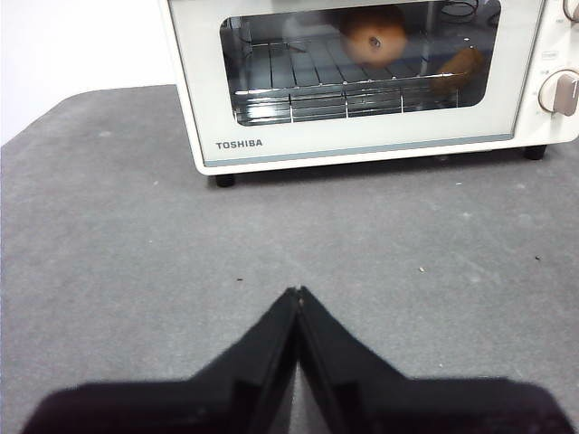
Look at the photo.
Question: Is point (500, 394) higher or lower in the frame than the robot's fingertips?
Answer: Point (500, 394) is lower in the frame.

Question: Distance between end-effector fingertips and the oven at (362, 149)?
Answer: The oven at (362, 149) is 282 mm away.

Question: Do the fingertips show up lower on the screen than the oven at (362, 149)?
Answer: Yes.

